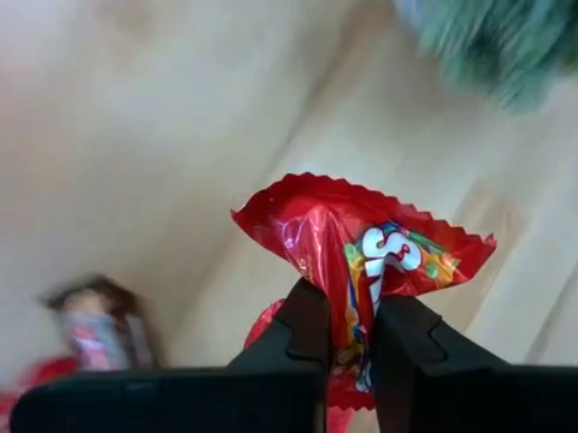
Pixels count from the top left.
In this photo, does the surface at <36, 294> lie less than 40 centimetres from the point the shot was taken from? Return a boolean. true
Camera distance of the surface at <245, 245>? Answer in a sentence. Along the camera's viewing axis, the surface at <245, 245> is 20 centimetres out.
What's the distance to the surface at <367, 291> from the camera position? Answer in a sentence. Judging by eye, the surface at <367, 291> is 9 centimetres from the camera.
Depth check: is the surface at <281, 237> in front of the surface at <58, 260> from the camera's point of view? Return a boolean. true
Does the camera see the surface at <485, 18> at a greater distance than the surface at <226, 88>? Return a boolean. false
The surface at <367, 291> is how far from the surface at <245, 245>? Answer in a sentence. The vector from the surface at <245, 245> to the surface at <367, 291> has a length of 12 centimetres.
